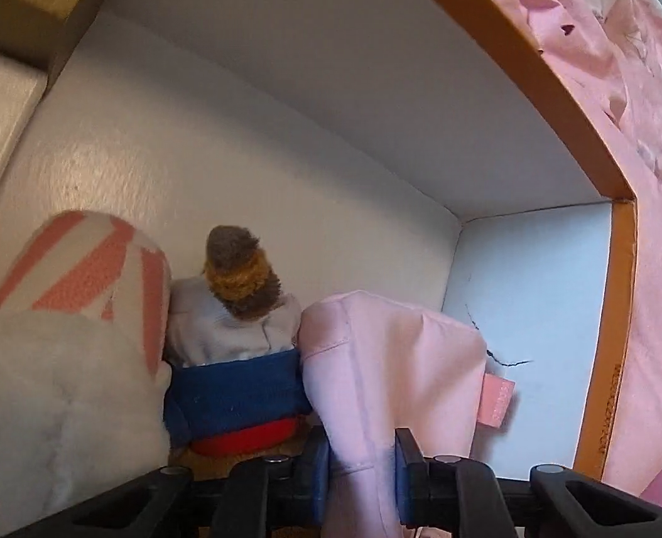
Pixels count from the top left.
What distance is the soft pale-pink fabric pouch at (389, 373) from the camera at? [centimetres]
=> 14.4 centimetres
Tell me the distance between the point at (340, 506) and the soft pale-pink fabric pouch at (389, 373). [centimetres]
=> 4.4 centimetres
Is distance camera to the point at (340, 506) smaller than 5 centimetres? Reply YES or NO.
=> NO
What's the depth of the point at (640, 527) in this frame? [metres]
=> 0.055 metres
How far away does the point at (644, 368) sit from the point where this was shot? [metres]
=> 0.249 metres
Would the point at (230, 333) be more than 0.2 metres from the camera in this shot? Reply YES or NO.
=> NO
